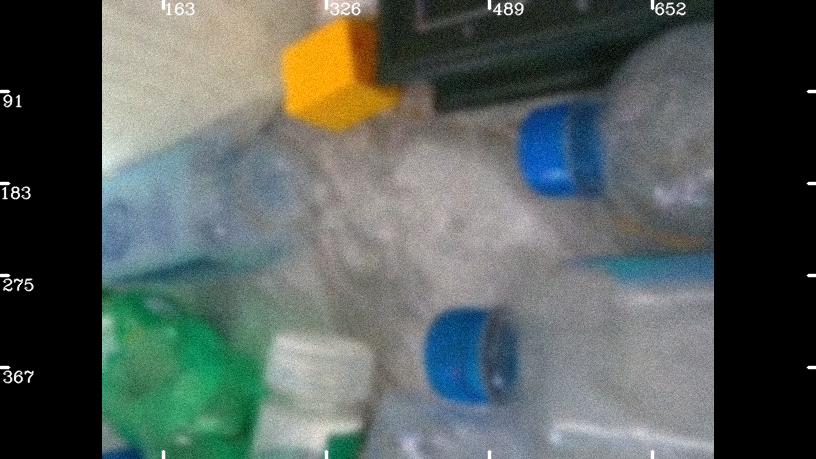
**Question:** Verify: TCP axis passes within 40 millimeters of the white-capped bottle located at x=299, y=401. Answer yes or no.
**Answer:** No

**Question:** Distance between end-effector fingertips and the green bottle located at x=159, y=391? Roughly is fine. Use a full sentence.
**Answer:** The Euclidean distance from the gripper fingertips to the green bottle located at x=159, y=391 is 205 millimeters.

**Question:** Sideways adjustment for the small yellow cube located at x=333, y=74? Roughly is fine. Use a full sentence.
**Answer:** The left-right offset of the small yellow cube located at x=333, y=74 with respect to the end effector is 25 millimeters left.

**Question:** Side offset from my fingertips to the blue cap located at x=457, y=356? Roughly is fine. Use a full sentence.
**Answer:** The arm's lateral step to align the jaws with the blue cap located at x=457, y=356 is 19 millimeters right.

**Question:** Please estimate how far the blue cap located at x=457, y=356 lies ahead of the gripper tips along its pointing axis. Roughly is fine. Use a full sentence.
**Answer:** Counting only the direction the gripper points, the blue cap located at x=457, y=356 is ahead of the jaw tips by 90 millimeters.

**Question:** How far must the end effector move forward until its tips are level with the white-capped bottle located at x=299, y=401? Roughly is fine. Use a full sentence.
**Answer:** The forward distance from the fingertips along the gripper's pointing direction to the white-capped bottle located at x=299, y=401 is 110 millimeters.

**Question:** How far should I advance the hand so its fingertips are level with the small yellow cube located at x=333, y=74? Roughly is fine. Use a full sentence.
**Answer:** Ignoring sideways offset, the small yellow cube located at x=333, y=74 is ahead of the fingertips along the approach axis by 193 millimeters.

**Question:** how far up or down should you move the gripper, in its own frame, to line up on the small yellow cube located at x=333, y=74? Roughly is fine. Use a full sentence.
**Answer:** The TCP, moving up or down in the tool frame to center on the small yellow cube located at x=333, y=74, needs to go 2 millimeters up.

